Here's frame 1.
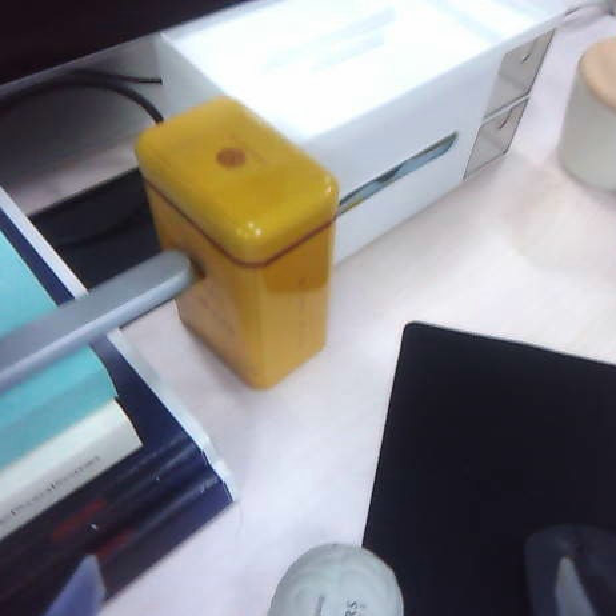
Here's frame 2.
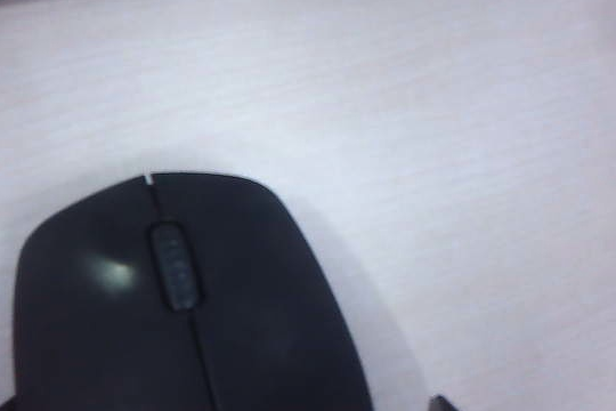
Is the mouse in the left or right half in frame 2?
Left
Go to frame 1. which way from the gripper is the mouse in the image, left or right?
Right
